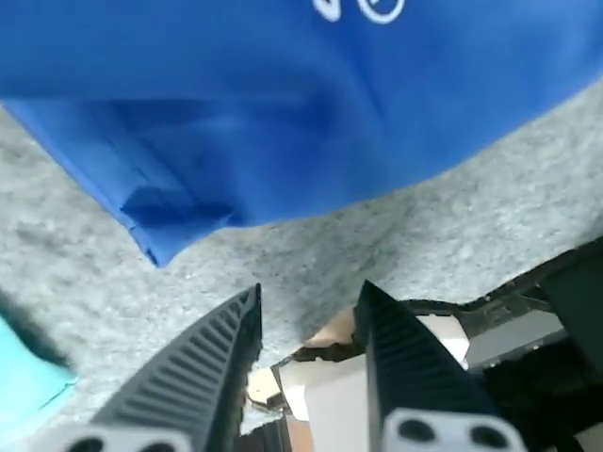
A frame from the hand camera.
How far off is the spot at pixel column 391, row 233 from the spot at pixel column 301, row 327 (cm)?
6.2 centimeters.

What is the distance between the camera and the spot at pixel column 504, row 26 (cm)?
9.8 centimeters.

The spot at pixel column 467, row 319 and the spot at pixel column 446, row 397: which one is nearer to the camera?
The spot at pixel column 446, row 397.

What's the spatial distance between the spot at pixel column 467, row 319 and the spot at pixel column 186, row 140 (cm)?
18.8 centimeters.

